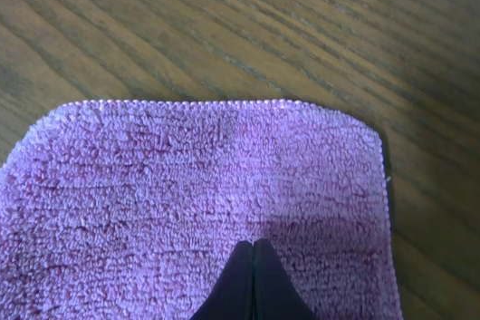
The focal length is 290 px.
(1) What distance is the purple cloth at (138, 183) from the robot's fingertips in inches?
Solution: 2.0 inches.
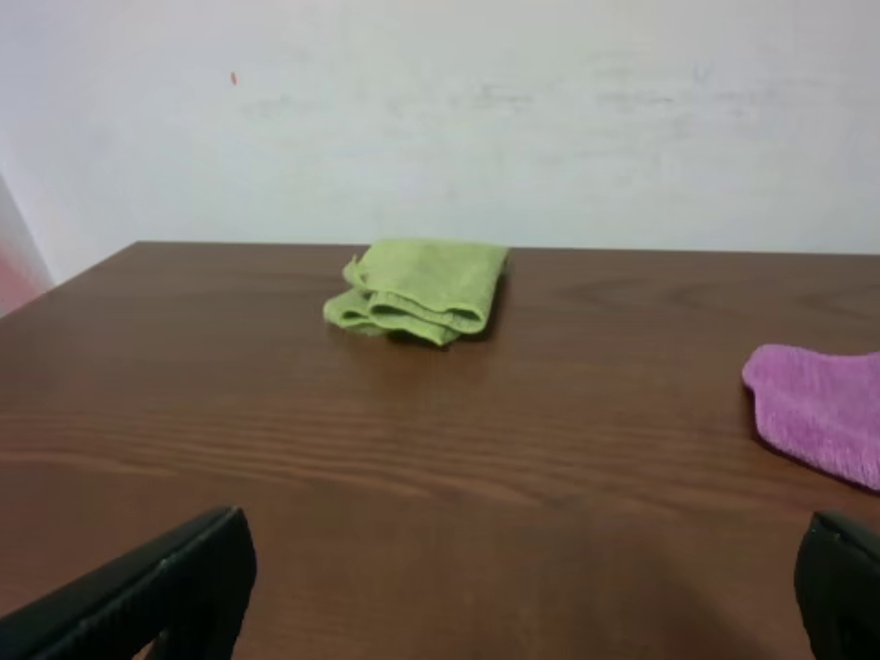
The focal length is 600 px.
(2) What distance is the green cloth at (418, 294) from the robot's fingertips in inches?
Solution: 15.1 inches.
